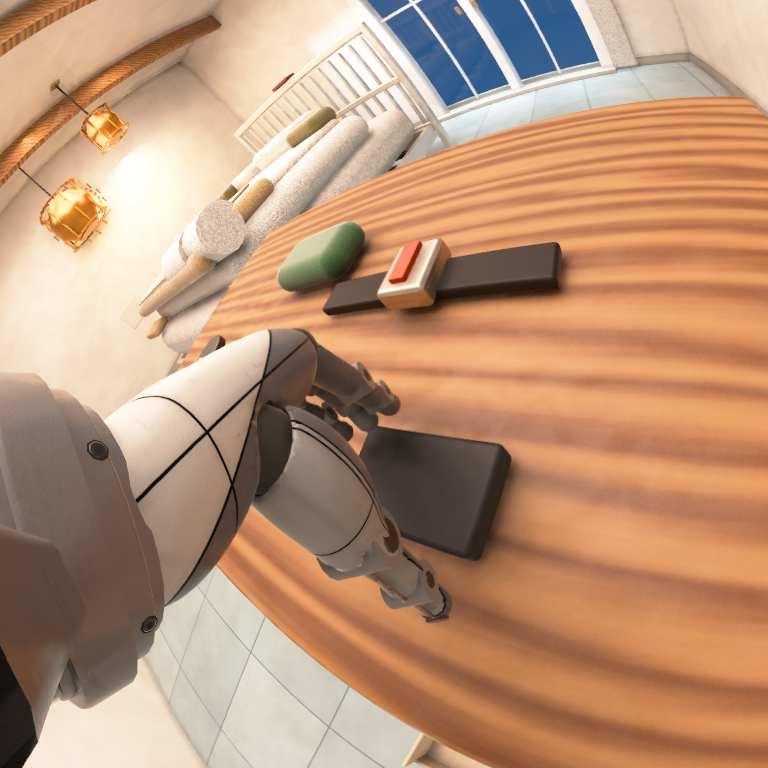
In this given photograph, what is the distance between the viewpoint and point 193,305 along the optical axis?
2082 mm

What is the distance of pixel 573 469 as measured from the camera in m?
0.170

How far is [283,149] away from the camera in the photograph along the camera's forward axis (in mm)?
2183

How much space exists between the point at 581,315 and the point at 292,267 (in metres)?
0.374

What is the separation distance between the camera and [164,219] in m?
3.388

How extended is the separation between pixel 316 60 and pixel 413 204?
114.80 inches

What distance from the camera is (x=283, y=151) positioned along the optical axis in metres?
2.201

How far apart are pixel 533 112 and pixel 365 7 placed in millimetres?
2058

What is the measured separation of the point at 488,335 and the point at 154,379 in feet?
13.854

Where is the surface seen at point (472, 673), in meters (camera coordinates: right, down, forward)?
(0.046, 0.151, 0.138)

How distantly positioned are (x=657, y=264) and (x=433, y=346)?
18.8 centimetres

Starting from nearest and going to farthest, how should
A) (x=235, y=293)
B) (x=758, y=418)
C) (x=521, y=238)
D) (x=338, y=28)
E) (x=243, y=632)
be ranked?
(x=758, y=418) → (x=521, y=238) → (x=235, y=293) → (x=243, y=632) → (x=338, y=28)

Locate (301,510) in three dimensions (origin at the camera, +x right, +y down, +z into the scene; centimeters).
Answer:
(-2.1, 3.2, 8.5)

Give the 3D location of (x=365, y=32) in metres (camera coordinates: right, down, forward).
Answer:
(-0.136, -2.588, 1.707)

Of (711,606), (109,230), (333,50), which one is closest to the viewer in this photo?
(711,606)

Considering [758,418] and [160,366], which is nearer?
[758,418]

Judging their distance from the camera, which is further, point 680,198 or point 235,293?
point 235,293

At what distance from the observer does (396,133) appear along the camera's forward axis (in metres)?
2.125

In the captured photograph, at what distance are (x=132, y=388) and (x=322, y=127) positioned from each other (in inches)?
129.58

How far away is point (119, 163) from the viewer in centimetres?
280.6

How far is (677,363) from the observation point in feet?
0.513

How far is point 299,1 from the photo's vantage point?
83.66 inches

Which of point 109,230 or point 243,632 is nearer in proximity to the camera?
point 243,632
